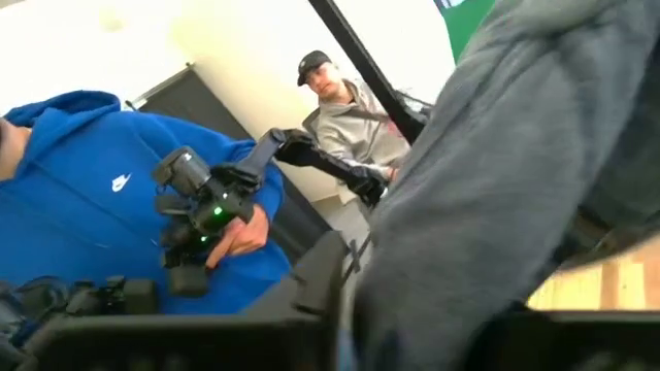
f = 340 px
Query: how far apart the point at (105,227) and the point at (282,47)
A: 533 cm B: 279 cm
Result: B
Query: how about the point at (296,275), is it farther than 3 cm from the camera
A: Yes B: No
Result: A
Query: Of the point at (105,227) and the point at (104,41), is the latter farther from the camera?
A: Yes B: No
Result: A
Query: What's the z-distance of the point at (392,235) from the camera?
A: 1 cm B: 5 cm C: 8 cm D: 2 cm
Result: C
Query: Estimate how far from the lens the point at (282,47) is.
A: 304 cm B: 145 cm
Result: A
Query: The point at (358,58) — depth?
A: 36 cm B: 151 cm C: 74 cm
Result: C
